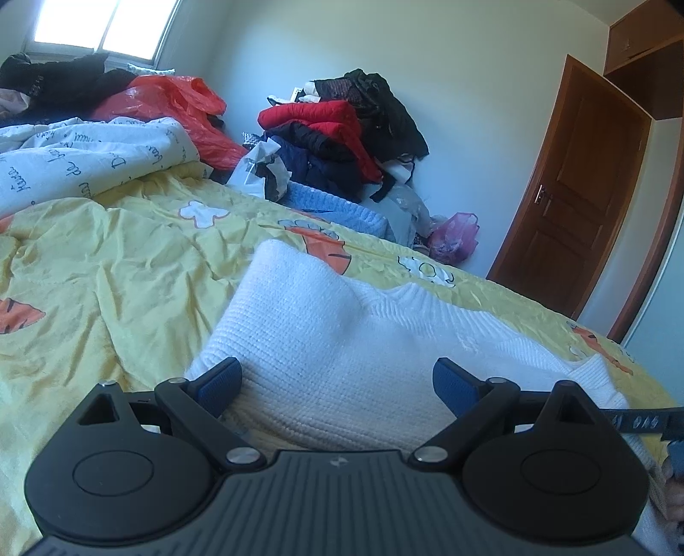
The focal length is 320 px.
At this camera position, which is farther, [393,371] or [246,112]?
[246,112]

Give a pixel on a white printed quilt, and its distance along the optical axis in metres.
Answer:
[77, 163], 0.252 metres

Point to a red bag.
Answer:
(171, 107)

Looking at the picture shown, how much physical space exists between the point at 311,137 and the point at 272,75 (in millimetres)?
1135

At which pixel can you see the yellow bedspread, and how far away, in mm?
[107,274], 200 mm

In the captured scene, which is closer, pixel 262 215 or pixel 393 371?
pixel 393 371

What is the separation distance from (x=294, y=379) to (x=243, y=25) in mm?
2833

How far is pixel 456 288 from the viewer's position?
45.5 centimetres

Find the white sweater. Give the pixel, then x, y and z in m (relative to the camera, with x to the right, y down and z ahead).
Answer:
(342, 338), at (0.003, 0.034, 0.213)

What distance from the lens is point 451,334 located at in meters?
0.309

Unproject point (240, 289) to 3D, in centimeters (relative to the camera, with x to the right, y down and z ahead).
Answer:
(-6.9, 0.1, 21.8)

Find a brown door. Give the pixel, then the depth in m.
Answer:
(586, 201), 1.752 m

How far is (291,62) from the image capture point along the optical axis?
6.262ft

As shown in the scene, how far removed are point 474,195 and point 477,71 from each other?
906 millimetres

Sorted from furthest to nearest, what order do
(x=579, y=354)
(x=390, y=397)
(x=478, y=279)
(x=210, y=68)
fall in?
(x=210, y=68), (x=478, y=279), (x=579, y=354), (x=390, y=397)

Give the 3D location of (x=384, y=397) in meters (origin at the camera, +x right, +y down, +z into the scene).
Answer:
(0.026, 0.062, 0.173)

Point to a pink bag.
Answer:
[455, 235]

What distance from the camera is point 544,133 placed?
1.705m

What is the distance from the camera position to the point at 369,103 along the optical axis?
1.483 meters

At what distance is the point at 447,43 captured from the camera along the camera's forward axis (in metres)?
1.639

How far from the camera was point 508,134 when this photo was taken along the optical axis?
178.2cm

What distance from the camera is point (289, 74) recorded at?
194.2cm

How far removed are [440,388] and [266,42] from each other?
2661 mm
